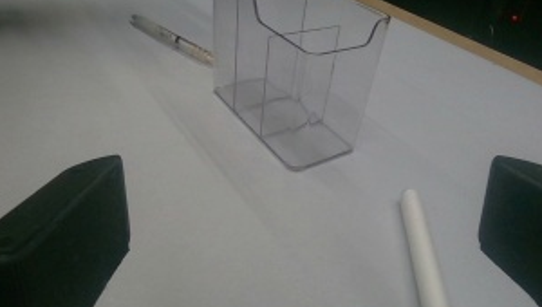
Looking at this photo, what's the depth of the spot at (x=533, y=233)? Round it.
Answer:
Close to 8 cm.
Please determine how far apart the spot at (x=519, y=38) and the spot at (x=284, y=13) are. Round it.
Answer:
Around 220 cm.
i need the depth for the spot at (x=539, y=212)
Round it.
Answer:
About 8 cm.
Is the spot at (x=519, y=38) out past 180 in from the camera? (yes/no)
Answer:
No.
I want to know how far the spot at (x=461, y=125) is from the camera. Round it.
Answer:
Estimated at 34 cm.
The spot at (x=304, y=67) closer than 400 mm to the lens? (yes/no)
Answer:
Yes.
